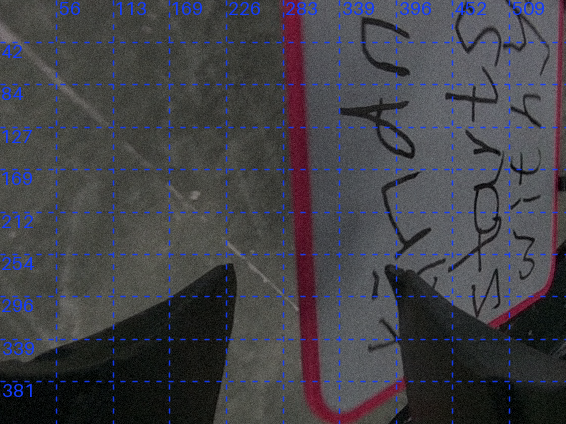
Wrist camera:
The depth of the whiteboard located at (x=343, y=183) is 18.3 centimetres.
